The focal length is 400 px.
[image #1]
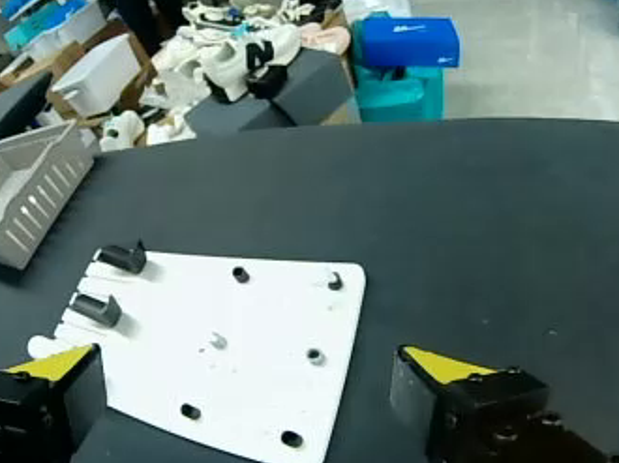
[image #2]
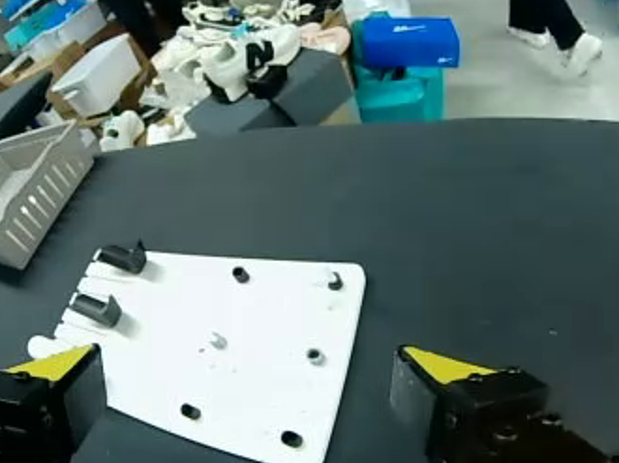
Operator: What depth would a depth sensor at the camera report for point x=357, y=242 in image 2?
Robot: 0.329 metres.
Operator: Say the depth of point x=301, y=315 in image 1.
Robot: 0.292 metres.
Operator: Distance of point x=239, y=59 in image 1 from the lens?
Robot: 0.757 metres.
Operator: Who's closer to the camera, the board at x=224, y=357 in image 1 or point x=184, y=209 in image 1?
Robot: The board at x=224, y=357 in image 1.
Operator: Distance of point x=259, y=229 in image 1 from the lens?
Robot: 0.369 metres.
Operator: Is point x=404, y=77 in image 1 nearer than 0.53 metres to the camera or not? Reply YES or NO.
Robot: NO.
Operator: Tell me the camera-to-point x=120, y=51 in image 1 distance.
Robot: 1.619 metres.
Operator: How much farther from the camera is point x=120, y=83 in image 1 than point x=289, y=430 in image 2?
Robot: 1.403 metres.
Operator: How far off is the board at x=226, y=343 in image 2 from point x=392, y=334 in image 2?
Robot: 0.125 metres.
